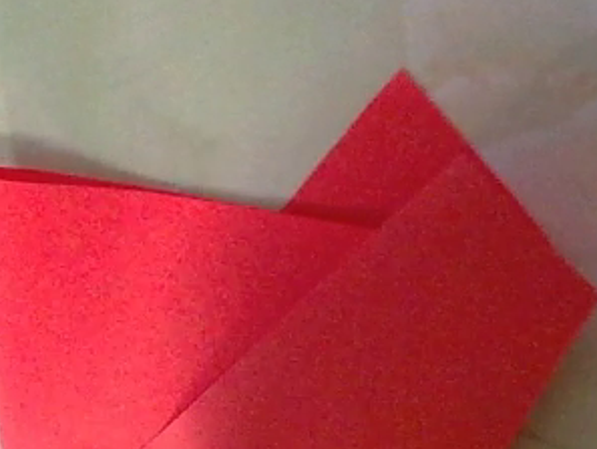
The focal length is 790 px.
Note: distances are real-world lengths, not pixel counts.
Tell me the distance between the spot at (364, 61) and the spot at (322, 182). 1.1 cm
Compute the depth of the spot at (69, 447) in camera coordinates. 10.4 cm
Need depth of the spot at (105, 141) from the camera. 8.7 cm
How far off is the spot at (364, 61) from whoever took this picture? 6.4 cm
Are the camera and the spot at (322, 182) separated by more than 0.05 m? yes
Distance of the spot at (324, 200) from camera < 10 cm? yes
